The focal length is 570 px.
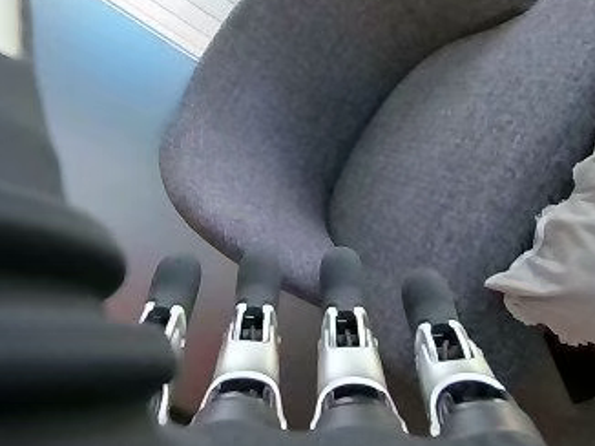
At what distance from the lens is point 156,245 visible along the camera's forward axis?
1375 millimetres

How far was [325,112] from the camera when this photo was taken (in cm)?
119.6

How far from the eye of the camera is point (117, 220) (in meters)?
1.337

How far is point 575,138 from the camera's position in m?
0.693

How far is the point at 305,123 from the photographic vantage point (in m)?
1.188

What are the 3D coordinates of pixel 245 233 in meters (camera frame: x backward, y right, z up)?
(-0.877, -0.081, -0.013)

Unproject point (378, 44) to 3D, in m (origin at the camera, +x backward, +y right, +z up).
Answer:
(-1.157, 0.171, 0.376)

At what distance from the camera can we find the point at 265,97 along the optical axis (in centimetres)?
117.3

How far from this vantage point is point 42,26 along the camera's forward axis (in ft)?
4.070

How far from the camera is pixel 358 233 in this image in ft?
3.204

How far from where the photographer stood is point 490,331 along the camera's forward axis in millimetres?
690

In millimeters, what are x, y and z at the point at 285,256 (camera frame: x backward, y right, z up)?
(-851, -18, -47)
